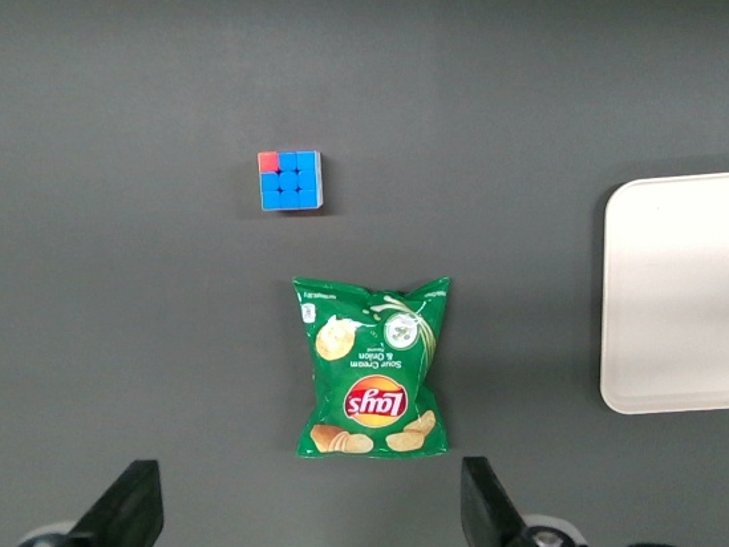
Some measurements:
Give a pixel on the tray, and its distance along the optical axis in centimetres. Answer: <693, 288>, 56.9 cm
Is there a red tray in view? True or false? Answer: False
Estimate the camera's range to the point at <586, 239>. Use centimetres. Answer: 55.8
Depth to the point at <324, 306>, please. Use centimetres. Answer: 52.7
